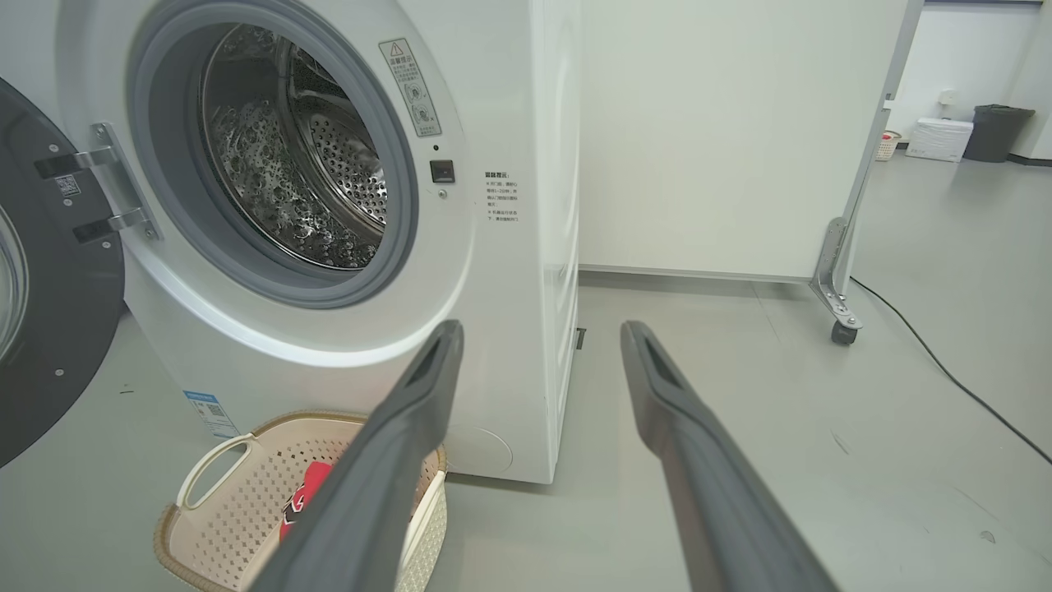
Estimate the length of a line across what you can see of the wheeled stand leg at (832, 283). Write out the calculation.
True size ≈ 24.7 cm
Endpoints: (826, 234), (841, 344)
Apparent size = √((841 − 826)² + (344 − 234)²) = 111 px
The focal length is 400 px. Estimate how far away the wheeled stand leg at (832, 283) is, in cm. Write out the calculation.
Distance from the camera = focal length × true size ÷ apparent size = 400 × 24.7 ÷ 111 = 89.0 cm
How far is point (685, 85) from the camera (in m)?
0.792
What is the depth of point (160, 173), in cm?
42.3
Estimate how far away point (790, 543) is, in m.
0.055
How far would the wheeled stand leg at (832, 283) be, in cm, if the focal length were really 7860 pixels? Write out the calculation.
Distance from the camera = focal length × true size ÷ apparent size = 7860 × 24.7 ÷ 111 = 1749.0 cm
